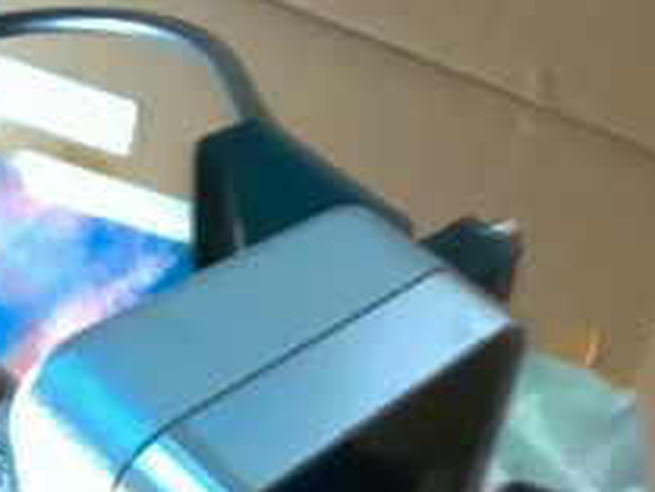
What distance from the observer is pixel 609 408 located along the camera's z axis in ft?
2.836

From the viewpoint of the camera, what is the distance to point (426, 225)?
0.830 meters

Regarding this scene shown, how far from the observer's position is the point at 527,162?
0.796 metres

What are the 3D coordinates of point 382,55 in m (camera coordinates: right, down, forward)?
(0.045, -0.142, 0.783)

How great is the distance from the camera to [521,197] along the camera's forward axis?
31.80 inches

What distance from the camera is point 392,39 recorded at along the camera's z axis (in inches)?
30.59

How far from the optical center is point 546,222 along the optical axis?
0.812 metres

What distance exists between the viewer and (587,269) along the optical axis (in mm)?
817

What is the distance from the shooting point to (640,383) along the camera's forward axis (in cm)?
83.4

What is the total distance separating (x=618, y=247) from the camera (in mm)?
809
